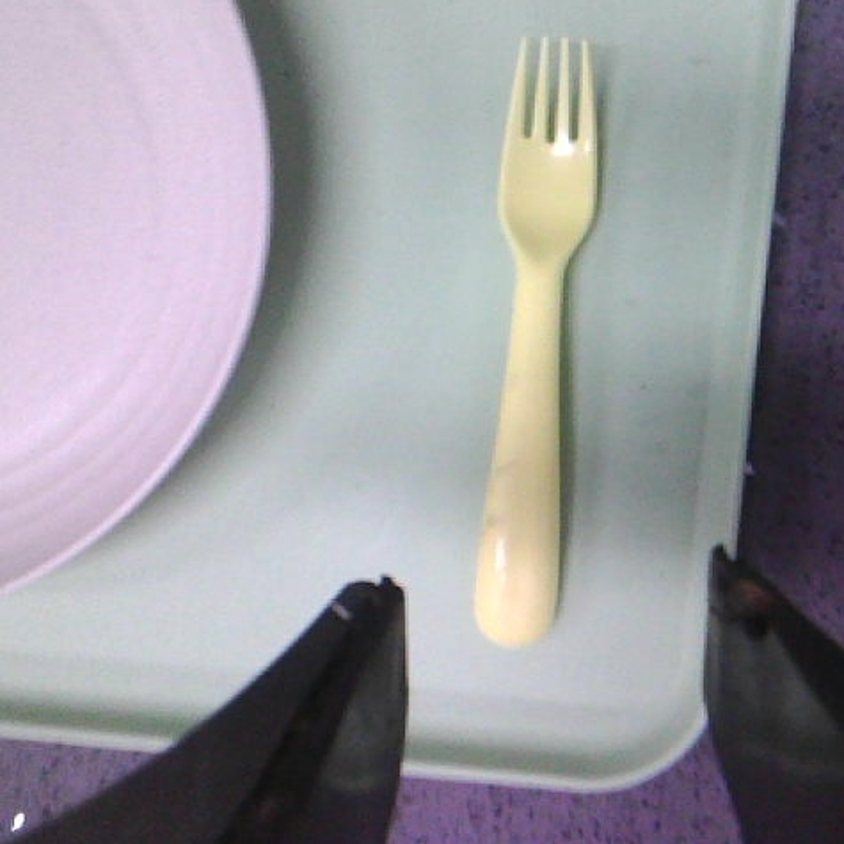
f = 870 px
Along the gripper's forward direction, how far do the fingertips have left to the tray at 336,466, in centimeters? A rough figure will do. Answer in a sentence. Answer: The gripper's remaining advance to be level with the tray at 336,466 is 12 cm.
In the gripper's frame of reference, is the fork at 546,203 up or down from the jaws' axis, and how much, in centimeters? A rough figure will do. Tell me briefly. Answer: It's 4 cm up in the gripper's frame.
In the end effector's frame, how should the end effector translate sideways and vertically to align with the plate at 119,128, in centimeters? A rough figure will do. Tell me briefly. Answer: The gripper should go 11 cm left and 6 cm up.
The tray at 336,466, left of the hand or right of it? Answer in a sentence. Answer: To line up with the tray at 336,466, the gripper must shift left.
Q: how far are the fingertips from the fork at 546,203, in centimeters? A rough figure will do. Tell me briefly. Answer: The fork at 546,203 sits 14 cm from the gripper's fingertips.
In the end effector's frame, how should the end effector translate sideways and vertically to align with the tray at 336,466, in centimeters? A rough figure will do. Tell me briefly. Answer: The gripper should go 6 cm left and 3 cm down.
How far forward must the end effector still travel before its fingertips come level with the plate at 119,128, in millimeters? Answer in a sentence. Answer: Counting only the direction the gripper points, the plate at 119,128 is ahead of the jaw tips by 145 mm.
